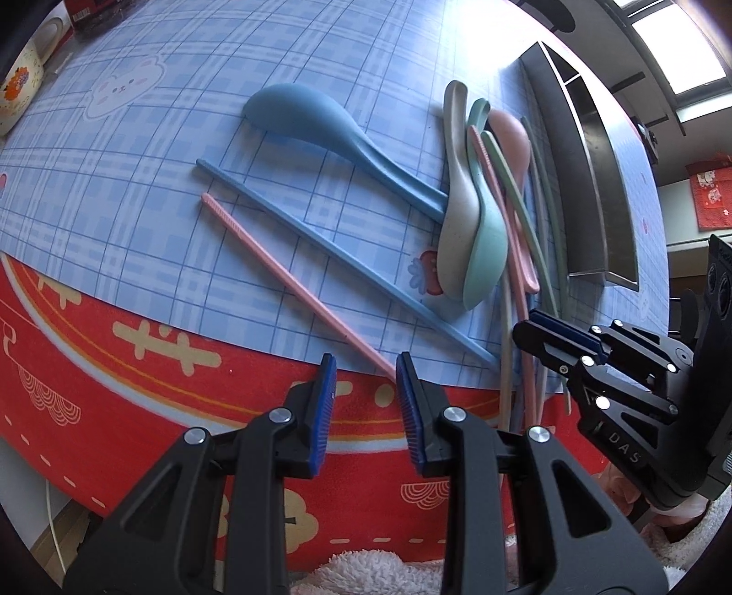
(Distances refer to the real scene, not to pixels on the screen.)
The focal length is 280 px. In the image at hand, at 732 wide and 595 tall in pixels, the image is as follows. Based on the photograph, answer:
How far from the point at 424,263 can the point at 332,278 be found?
49mm

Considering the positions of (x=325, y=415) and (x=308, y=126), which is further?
(x=308, y=126)

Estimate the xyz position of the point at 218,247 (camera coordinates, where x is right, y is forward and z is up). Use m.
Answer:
(-0.068, 0.116, 0.021)

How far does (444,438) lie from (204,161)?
0.152 metres

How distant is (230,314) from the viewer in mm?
116

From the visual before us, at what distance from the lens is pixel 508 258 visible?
15.1cm

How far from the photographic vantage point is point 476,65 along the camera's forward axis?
0.578 ft

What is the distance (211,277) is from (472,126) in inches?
6.77

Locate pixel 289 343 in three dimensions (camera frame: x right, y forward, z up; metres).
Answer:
(-0.035, 0.124, -0.022)

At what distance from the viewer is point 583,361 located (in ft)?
0.347

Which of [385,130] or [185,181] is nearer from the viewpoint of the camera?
[185,181]

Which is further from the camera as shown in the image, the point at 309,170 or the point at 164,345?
the point at 309,170

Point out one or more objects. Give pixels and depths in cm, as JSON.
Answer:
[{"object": "blue chopstick", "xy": [320, 238], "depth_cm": 12.7}, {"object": "blue spoon", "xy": [311, 119], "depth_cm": 12.0}]

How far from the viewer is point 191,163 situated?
11.1 cm

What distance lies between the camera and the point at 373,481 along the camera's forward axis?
0.430 ft

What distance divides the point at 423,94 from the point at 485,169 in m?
0.069

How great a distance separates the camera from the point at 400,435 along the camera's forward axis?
137 mm

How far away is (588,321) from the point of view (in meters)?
0.195
